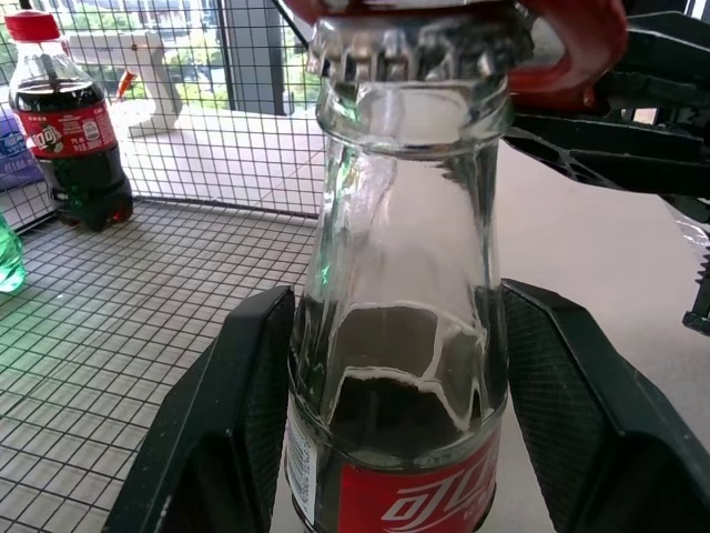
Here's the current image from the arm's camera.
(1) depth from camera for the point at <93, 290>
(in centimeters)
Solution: around 29.4 cm
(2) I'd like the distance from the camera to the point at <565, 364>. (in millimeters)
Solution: around 68 mm
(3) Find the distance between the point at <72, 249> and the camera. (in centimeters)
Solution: around 33.7 cm
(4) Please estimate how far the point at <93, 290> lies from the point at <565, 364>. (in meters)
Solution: around 0.309 m
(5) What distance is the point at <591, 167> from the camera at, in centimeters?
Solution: around 9.3 cm
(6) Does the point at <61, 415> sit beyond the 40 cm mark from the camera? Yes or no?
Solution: no
